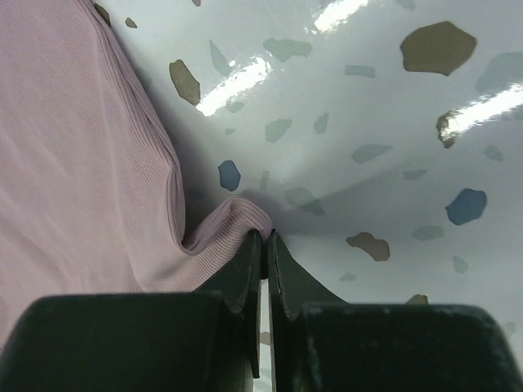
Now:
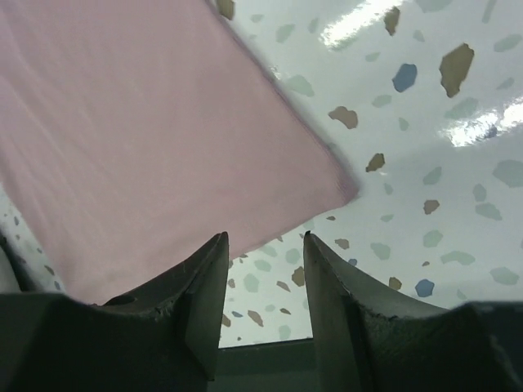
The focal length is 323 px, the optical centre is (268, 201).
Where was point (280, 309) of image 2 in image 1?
out of view
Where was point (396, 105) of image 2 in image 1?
[450, 241]
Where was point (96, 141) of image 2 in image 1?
[43, 231]
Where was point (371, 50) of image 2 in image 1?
[413, 165]
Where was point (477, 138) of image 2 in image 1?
out of view
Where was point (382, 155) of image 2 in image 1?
[424, 297]
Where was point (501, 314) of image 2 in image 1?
on the gripper
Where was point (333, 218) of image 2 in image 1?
hidden
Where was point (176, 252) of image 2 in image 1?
hidden
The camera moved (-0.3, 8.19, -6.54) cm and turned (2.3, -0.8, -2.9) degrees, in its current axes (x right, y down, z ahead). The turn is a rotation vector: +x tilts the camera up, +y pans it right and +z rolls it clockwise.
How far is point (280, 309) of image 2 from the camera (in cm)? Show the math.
Same point in image 1: out of view, so can't triangulate
Estimated depth ≈ 29.4 cm
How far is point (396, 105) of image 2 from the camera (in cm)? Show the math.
Same point in image 1: (450, 241)
Lens distortion: small
Without the rotation = (450, 241) rotated by (-2.3, 0.8, 2.9) degrees = (455, 264)
Disparity in y = 264 − 105 = 159 px
Pixels from centre = 264 − 201 = 63 px
Depth = (focal length × move down − pixels from centre × move ahead) ÷ disparity = (323 × 8.19 − 63 × (-6.54)) ÷ 159 = (2645.37 − (-412.02)) ÷ 159 = 3057.39 ÷ 159 = 19.2 cm
